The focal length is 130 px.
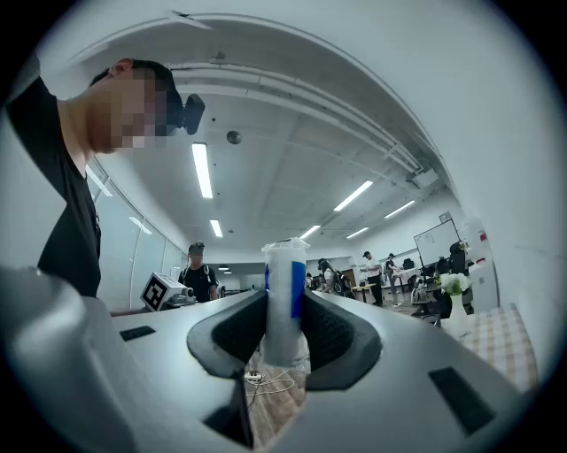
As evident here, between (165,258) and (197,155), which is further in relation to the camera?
(165,258)

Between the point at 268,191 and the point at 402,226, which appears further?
the point at 402,226

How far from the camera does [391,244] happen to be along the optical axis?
5234mm

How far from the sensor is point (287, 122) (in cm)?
213.2

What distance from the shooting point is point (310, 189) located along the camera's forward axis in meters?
3.921

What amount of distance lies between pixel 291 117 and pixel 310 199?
2.663 meters

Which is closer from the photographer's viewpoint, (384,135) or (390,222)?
(384,135)

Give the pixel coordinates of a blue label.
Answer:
[297, 290]

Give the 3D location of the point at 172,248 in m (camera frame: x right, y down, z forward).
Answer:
(-3.130, 0.626, 3.110)

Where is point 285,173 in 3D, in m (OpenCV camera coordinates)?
(0.047, -1.335, 3.299)

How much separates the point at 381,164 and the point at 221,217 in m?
5.367

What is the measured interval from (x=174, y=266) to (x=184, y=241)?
1.238 m

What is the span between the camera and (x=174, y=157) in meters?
2.299

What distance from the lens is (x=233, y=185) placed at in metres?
3.458

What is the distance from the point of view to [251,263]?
5.700 metres

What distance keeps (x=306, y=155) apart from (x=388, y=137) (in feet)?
5.695

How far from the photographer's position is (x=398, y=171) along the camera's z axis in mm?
3033

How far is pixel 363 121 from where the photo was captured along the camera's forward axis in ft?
4.100
